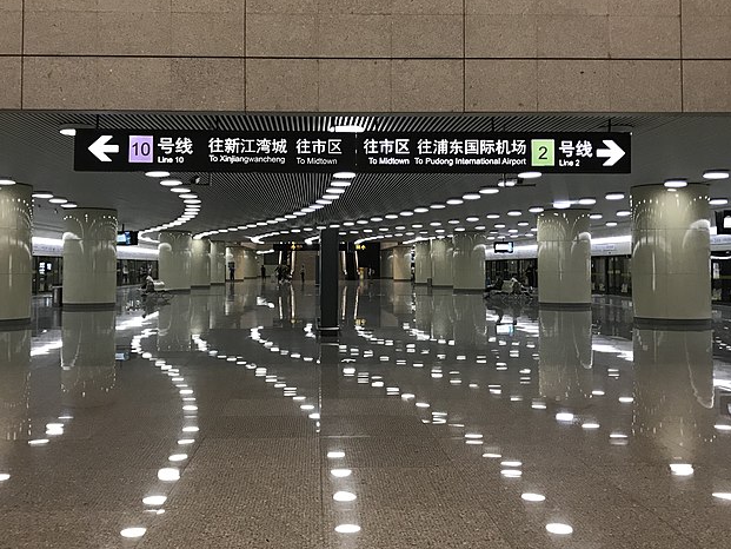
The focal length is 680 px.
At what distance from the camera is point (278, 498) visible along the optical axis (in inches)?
215

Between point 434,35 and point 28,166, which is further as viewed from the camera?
point 28,166

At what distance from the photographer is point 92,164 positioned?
9388 mm

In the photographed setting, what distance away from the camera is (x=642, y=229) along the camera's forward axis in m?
21.8

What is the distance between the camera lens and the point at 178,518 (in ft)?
16.5

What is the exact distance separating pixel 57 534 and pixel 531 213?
33.3 m

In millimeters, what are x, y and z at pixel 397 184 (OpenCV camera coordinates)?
(1070, -3066, 22991)

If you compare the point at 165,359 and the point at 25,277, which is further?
the point at 25,277

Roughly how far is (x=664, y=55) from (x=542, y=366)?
5.97m

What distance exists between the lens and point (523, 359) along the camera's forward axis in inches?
552

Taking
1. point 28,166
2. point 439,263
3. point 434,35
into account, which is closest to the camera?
point 434,35

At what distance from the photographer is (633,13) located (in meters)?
9.55

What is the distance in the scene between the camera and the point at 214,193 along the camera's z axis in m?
25.1

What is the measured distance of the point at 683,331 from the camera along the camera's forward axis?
20.1 m

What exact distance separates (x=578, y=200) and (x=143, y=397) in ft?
73.5

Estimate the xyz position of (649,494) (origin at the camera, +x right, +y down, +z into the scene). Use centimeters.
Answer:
(232, 180, 575)

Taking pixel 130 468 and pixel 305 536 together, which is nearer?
pixel 305 536

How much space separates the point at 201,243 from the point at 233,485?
192 feet

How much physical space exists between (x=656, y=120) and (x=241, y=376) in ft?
27.4

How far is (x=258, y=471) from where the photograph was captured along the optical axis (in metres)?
6.17

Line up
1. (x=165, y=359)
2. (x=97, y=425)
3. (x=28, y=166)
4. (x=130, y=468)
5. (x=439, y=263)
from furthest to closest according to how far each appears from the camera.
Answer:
(x=439, y=263) > (x=28, y=166) > (x=165, y=359) > (x=97, y=425) > (x=130, y=468)

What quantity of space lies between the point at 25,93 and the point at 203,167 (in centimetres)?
258

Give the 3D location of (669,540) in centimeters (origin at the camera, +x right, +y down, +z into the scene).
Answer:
(207, 181, 481)
